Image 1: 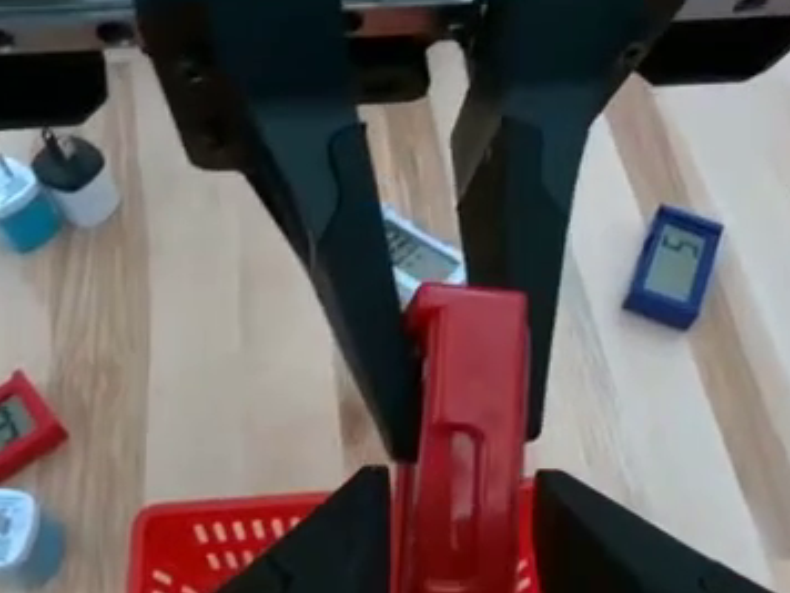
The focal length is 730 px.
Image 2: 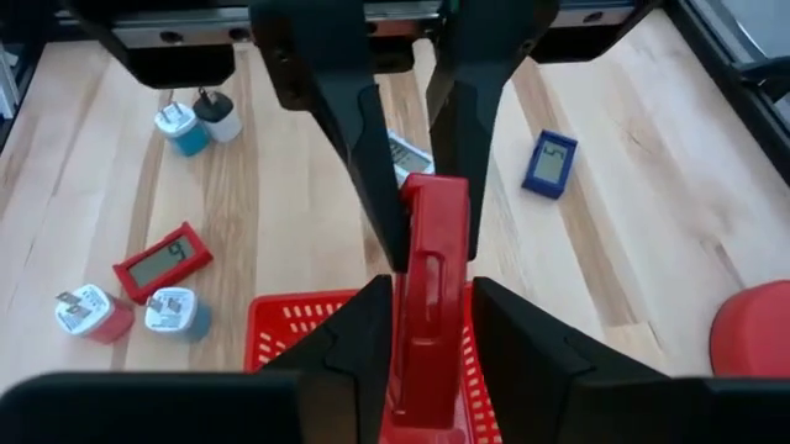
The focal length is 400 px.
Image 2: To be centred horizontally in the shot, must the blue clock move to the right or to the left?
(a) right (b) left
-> b
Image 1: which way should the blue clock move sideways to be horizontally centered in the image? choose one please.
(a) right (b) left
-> b
